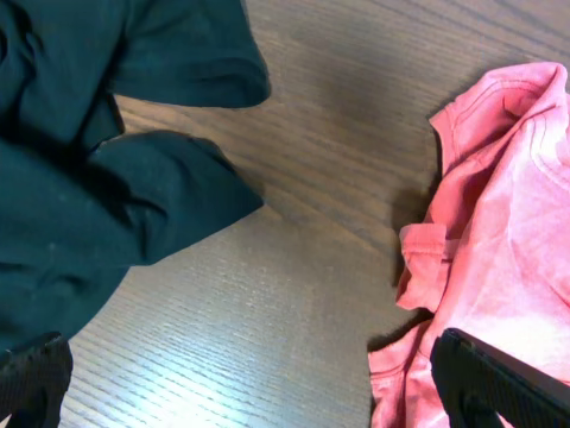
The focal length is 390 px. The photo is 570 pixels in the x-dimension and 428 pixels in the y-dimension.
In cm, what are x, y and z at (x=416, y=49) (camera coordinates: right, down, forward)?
(10.5, -13.2, 31.8)

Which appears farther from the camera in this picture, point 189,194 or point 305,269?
point 305,269

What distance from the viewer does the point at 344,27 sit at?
0.318 meters

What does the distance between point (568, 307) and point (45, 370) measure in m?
0.318

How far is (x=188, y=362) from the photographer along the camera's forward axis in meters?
0.263

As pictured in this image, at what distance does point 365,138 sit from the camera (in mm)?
301

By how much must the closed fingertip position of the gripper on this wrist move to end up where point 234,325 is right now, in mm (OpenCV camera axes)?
(-27, 44, 175)

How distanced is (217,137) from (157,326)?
0.146m

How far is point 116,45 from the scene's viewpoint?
0.258 m

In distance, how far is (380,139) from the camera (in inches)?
11.88

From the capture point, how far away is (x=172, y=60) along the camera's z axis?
0.913 feet

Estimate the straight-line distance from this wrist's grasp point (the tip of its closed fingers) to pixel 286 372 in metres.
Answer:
0.188

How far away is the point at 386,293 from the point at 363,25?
213 mm

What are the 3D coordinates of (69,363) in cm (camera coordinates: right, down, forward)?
(-5.4, 3.7, 9.2)

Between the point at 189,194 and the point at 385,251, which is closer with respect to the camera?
the point at 189,194

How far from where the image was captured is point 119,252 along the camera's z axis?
238mm

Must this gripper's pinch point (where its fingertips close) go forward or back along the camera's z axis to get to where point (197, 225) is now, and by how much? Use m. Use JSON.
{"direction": "forward", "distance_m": 0.158}

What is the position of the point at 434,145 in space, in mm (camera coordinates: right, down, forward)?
(113, -52, 304)

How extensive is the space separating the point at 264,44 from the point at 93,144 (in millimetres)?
155

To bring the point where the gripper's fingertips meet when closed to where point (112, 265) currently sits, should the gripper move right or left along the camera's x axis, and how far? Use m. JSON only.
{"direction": "left", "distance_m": 0.103}

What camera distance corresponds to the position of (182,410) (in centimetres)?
25.7

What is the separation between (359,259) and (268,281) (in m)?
0.067

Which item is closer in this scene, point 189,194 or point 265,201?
point 189,194

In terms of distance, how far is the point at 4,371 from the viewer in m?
0.067

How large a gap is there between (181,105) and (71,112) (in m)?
0.079
